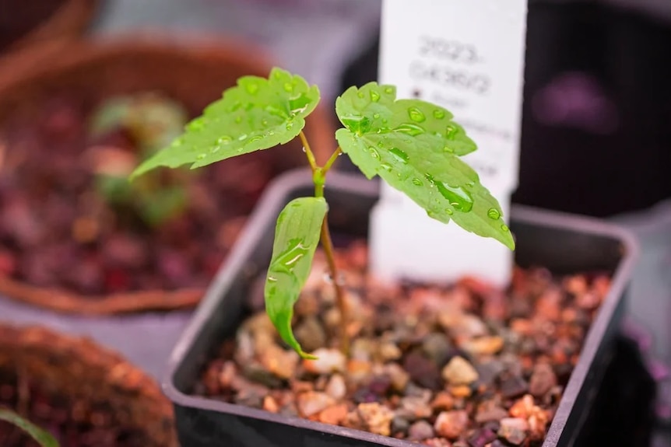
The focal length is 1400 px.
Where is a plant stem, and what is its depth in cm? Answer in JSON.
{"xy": [328, 241], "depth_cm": 23.3}
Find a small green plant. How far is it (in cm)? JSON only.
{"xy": [367, 143], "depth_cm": 21.4}
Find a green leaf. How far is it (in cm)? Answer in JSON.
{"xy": [241, 122], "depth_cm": 22.7}
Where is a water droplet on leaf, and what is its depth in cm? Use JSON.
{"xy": [454, 195], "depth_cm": 21.3}
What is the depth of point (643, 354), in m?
0.27
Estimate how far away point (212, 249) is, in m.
0.33
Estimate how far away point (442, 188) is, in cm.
21.3
